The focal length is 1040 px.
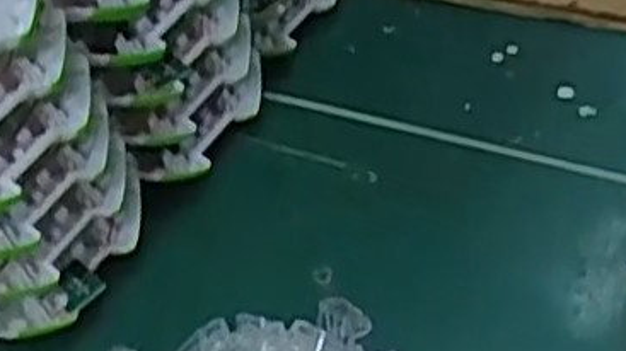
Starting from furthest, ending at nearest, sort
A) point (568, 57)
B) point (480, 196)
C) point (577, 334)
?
point (568, 57) > point (480, 196) > point (577, 334)

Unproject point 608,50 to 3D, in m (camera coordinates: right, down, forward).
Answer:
(0.171, -0.073, 0.600)

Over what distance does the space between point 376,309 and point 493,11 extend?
9.36 inches

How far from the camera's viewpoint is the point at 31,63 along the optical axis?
460 millimetres

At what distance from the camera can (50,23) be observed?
1.521ft

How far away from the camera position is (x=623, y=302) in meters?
0.47

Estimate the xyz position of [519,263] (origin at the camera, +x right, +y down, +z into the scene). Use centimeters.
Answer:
(9.7, 4.1, 49.4)

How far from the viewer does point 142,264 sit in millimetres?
528

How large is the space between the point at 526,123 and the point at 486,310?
0.13 meters

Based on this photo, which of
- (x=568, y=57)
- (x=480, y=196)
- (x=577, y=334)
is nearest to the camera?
(x=577, y=334)

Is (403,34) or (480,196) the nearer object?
(480,196)

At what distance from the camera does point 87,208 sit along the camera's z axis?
0.50 m

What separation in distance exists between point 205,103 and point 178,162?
1.72 inches

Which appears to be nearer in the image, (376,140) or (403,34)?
(376,140)

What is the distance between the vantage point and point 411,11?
2.173 ft

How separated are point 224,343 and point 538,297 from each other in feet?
0.47

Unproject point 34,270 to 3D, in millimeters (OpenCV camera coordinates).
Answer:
(-125, 42, 474)

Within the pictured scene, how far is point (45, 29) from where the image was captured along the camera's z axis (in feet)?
1.53

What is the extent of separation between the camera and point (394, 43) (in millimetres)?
621

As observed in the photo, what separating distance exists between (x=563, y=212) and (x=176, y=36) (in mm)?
216

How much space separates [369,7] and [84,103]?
0.26m

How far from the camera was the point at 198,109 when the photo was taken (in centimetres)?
56.6

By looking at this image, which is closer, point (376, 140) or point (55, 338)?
point (55, 338)
